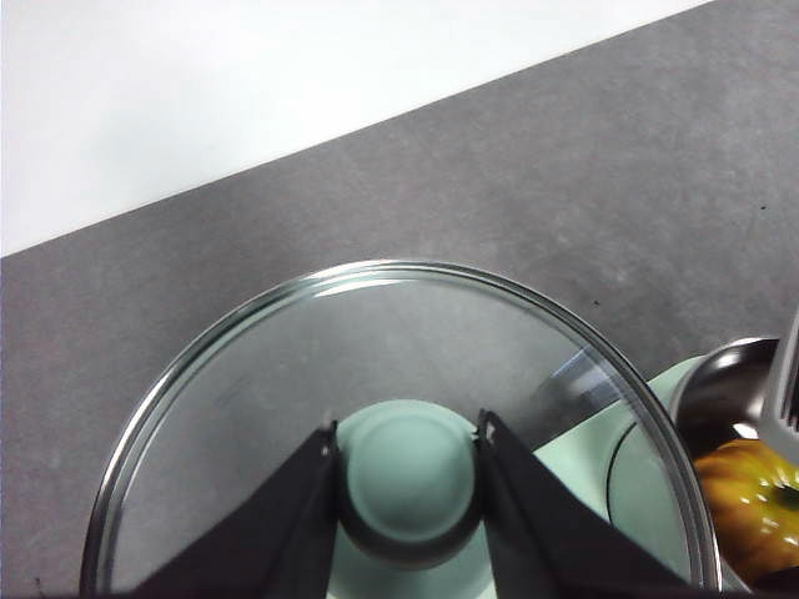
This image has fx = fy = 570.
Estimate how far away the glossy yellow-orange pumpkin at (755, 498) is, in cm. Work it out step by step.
True size ≈ 6.9 cm
Endpoints: (738, 439), (777, 569)
Size in the image = √((777 − 738)² + (569 − 439)²) = 136 px
Depth = focal length × true size / size in the image = 570 × 6.9 / 136 = 28.9 cm
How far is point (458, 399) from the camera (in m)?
0.436
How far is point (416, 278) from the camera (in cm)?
17.7
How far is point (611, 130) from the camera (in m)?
0.617
